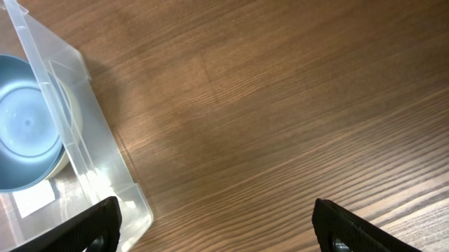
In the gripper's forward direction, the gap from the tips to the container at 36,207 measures 21.9 centimetres.
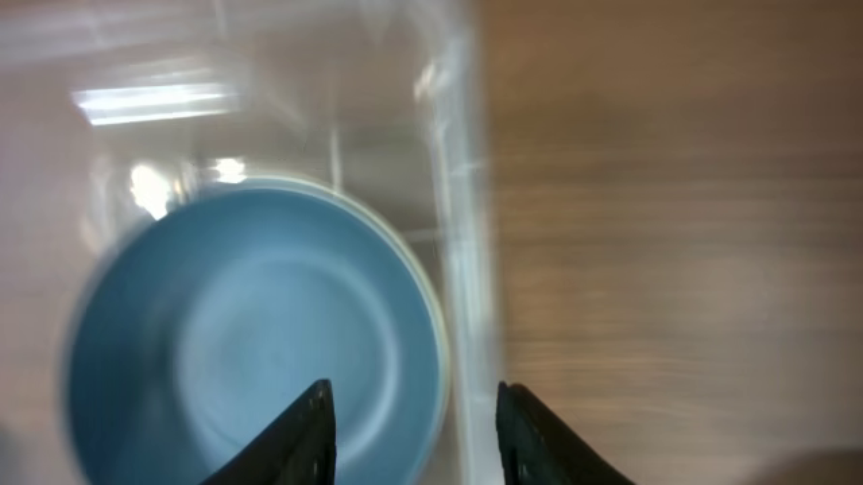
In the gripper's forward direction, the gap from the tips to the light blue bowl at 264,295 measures 15.5 centimetres.
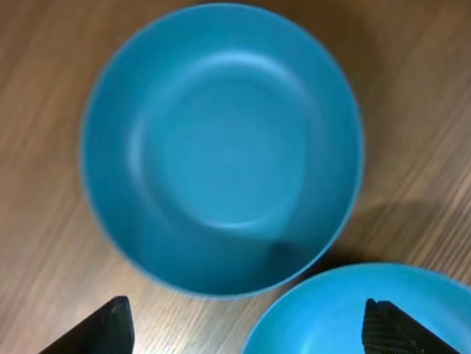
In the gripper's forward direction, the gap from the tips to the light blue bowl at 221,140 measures 22.6 centimetres.
